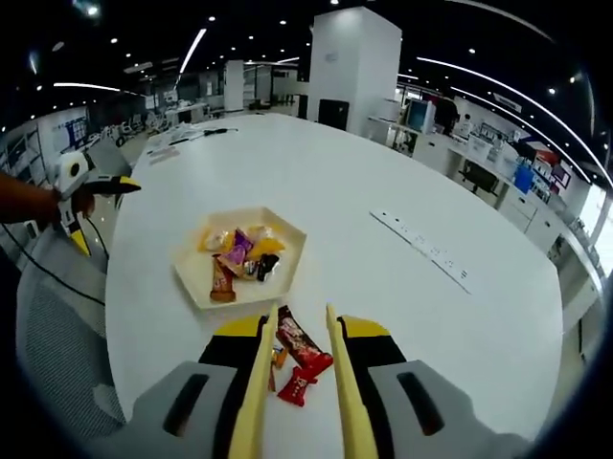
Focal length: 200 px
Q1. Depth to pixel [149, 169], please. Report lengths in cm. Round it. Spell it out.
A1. Sixty-two centimetres.

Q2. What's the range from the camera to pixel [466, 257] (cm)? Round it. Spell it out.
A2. Thirty-five centimetres.

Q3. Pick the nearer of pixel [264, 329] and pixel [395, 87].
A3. Pixel [264, 329].

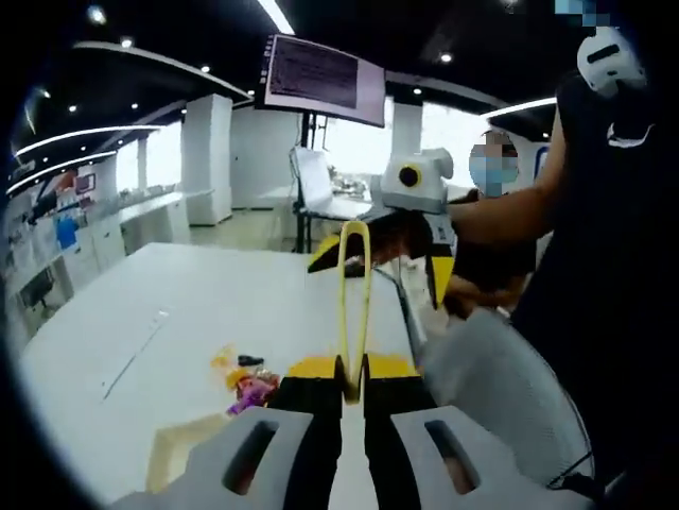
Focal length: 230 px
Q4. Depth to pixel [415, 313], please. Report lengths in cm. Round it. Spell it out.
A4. Fifty-seven centimetres.

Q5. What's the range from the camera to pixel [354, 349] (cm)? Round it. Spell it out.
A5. Forty-two centimetres.

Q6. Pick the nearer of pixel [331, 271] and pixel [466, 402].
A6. Pixel [466, 402].

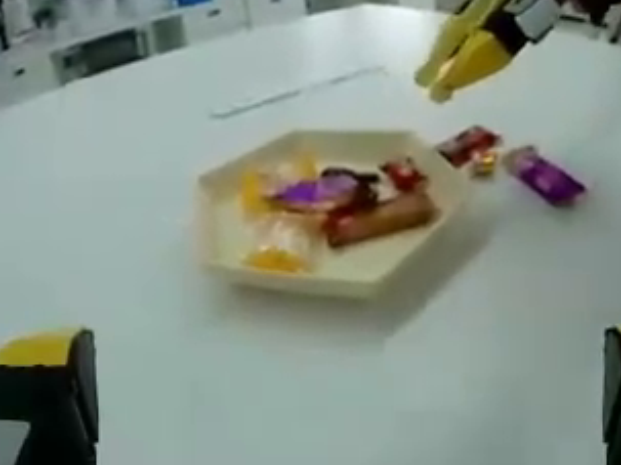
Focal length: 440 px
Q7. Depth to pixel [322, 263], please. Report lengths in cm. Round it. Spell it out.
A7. Thirty centimetres.

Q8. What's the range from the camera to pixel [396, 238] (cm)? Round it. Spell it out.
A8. Thirty-one centimetres.

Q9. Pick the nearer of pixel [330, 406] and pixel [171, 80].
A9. Pixel [330, 406].

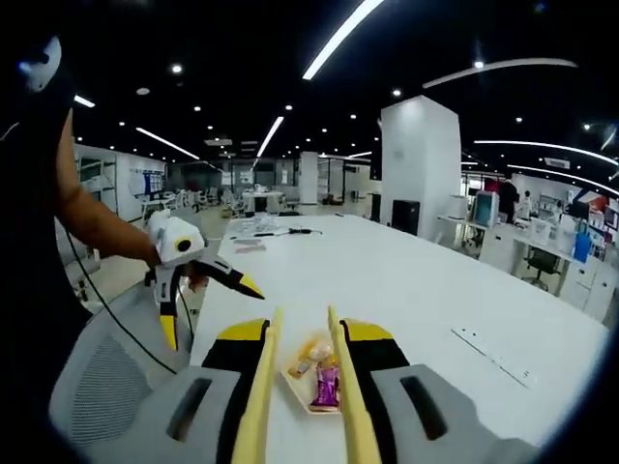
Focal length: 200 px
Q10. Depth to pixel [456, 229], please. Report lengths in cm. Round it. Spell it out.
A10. Two hundred eighty-one centimetres.

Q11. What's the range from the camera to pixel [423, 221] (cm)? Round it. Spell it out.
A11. Two hundred fifty-nine centimetres.

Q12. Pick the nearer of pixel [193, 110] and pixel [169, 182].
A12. Pixel [193, 110].

